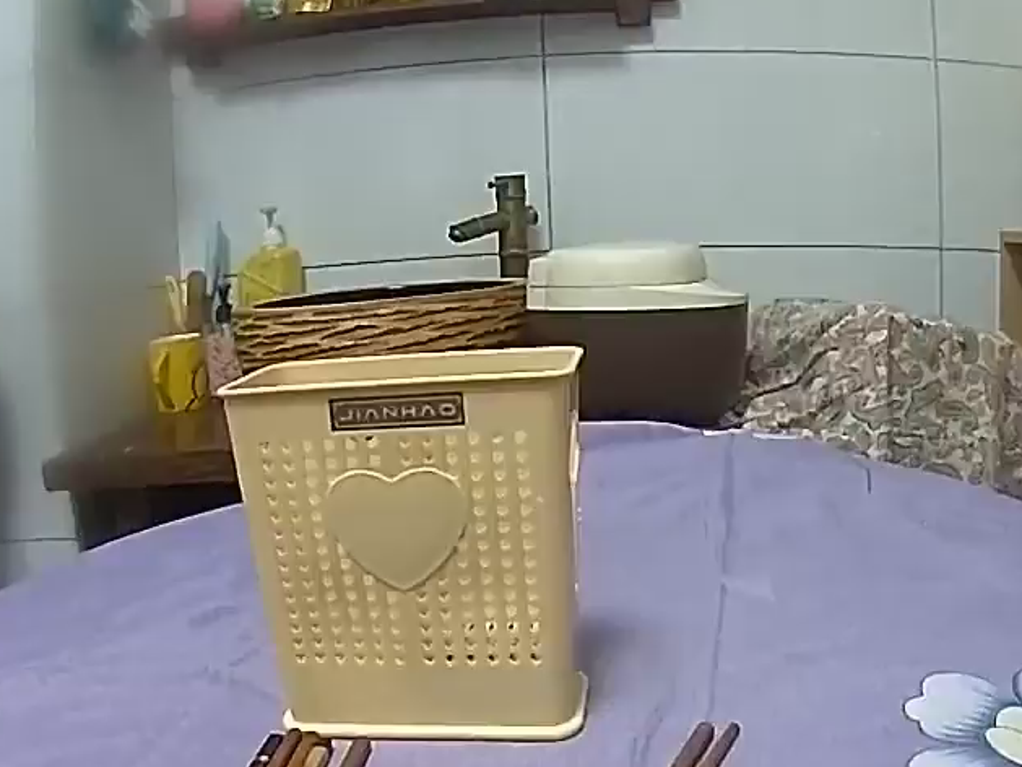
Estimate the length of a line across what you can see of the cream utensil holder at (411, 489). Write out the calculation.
Actual size ~ 13.3 cm
Edges: (253, 547), (576, 542)
Size in the image = sqrt((576 - 253)**2 + (547 - 542)**2) = 323 px
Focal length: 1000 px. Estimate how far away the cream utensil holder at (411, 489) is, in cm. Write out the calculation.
Distance = focal length * actual size / size in the image = 1000 * 13.3 / 323 = 41.2 cm
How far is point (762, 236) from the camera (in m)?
1.425
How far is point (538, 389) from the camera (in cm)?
36.5
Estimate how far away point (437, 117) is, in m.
1.381
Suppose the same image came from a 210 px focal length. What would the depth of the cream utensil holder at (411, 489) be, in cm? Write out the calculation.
Distance = focal length * actual size / size in the image = 210 * 13.3 / 323 = 8.6 cm
